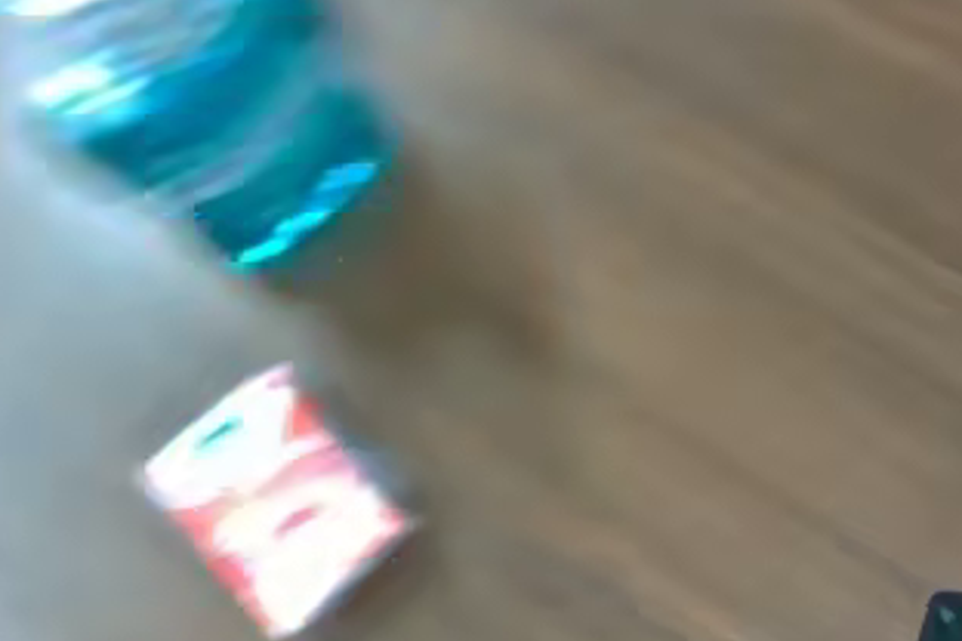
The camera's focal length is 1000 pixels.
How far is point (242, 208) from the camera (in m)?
0.307
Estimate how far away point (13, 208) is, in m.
0.377
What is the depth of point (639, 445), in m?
0.336
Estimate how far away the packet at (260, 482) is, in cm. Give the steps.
Physical span ~ 7.2 cm
Edge pixels: (204, 415), (350, 590)
Span in pixels = sqrt((350 - 204)**2 + (590 - 415)**2) = 228 px
Distance from the camera = focal length * physical span / span in pixels = 1000 * 7.2 / 228 = 31.6 cm
